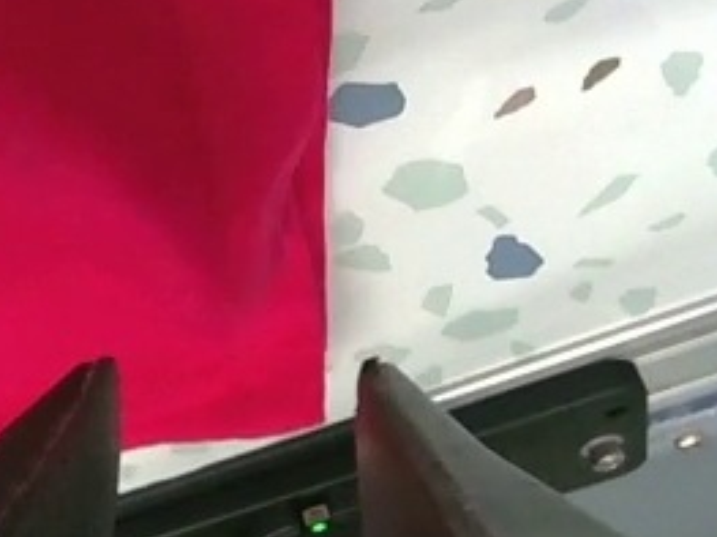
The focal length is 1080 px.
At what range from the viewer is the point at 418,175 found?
0.22 m

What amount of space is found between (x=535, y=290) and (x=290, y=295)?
71mm

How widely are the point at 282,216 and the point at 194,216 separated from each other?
1.8 centimetres

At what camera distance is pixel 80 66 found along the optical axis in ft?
0.54

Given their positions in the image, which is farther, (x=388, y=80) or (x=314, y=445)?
(x=314, y=445)

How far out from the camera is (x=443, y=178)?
22.3 centimetres

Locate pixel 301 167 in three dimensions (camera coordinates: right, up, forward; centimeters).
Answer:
(-1.1, 1.9, 19.8)

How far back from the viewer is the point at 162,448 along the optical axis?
29.0cm

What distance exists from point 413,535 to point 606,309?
201 mm

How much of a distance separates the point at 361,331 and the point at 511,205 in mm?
52

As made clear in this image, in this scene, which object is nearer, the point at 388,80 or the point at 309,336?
the point at 388,80

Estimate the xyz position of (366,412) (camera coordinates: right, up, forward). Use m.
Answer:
(0.001, -0.018, 0.132)

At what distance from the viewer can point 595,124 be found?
222mm

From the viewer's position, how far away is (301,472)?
31.4cm

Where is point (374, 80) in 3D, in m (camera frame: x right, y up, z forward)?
(0.003, 0.034, 0.193)

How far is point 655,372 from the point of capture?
1.068 ft

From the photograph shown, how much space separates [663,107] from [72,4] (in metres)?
0.12

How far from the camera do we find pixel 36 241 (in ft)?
0.66

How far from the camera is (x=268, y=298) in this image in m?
0.23

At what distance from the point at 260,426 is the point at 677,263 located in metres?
0.11

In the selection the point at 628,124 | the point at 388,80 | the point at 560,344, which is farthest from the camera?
the point at 560,344

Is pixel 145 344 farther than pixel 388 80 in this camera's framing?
Yes

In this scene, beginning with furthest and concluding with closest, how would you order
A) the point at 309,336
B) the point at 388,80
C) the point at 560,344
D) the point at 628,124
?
the point at 560,344
the point at 309,336
the point at 628,124
the point at 388,80
